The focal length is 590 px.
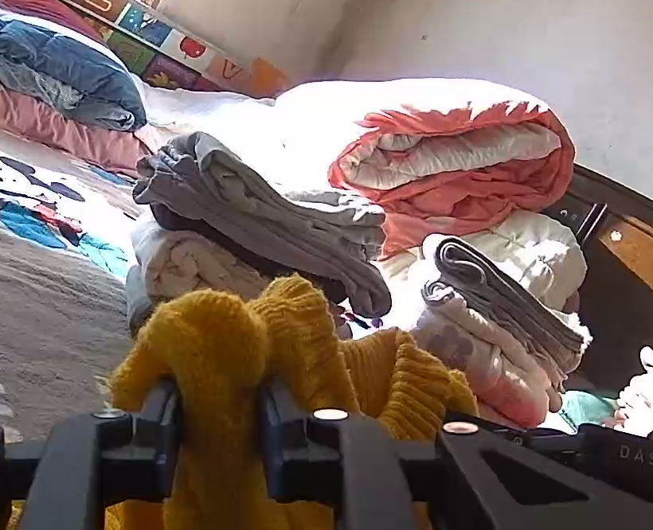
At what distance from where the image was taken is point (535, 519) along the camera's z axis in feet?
0.226

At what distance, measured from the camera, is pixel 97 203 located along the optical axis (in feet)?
2.897

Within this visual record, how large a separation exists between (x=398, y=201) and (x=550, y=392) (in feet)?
1.753

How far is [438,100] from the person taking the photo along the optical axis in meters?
1.135

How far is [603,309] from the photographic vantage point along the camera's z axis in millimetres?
1227

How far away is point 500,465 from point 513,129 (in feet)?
3.778

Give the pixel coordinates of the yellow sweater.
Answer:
(217,360)

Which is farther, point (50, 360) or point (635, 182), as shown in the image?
point (635, 182)

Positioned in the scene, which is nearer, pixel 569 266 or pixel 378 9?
pixel 569 266

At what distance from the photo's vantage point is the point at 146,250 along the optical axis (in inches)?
20.65

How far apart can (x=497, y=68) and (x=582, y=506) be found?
1.801 metres

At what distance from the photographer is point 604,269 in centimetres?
126.3

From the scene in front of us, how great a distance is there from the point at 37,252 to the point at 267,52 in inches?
62.35

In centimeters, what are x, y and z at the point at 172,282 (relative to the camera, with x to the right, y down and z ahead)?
(-13.7, 1.6, 52.0)

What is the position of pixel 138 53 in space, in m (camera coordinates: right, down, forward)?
(-0.546, -0.637, 1.635)

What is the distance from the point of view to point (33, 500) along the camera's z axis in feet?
0.223

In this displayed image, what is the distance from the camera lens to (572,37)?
1544 millimetres

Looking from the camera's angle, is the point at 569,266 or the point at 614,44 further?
the point at 614,44
